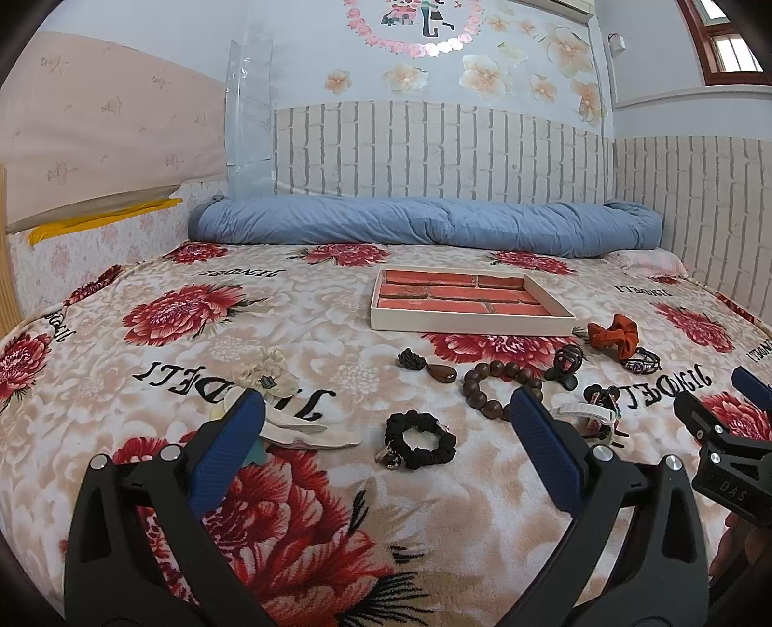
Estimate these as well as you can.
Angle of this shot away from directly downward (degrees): 65 deg
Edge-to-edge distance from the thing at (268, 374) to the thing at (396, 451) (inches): 4.1 inches
